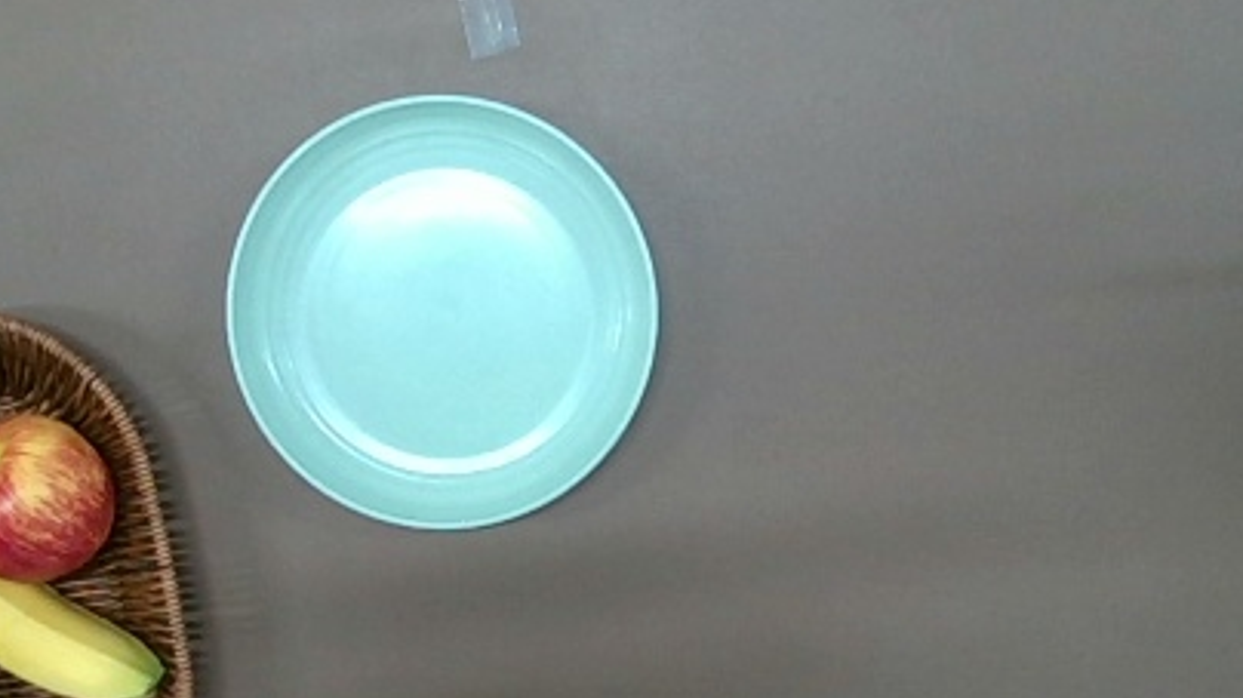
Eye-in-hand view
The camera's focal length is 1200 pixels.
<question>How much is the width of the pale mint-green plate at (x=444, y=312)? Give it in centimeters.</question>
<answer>The span of the pale mint-green plate at (x=444, y=312) from edge to edge is 19.6 cm.</answer>
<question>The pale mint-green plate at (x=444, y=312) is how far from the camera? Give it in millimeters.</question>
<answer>The pale mint-green plate at (x=444, y=312) appears at a camera distance of 563 mm.</answer>
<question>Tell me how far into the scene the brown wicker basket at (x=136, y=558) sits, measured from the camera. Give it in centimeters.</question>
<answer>The camera sees the brown wicker basket at (x=136, y=558) at a depth of 56.6 cm.</answer>
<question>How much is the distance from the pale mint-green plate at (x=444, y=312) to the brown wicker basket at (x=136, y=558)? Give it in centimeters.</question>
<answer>Measured in 3D, the distance from the pale mint-green plate at (x=444, y=312) to the brown wicker basket at (x=136, y=558) is 18.7 cm.</answer>
